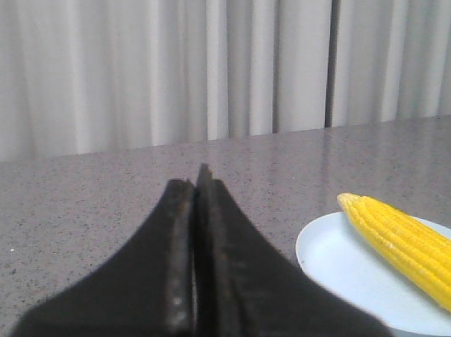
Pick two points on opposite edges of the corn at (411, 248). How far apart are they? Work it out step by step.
Physical size ≈ 5.2 cm
Edges: (395, 268), (429, 227)
Apparent size = √((429 - 395)² + (268 - 227)²) = 53 px
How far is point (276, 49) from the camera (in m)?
0.81
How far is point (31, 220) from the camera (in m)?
0.52
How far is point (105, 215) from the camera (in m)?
0.53
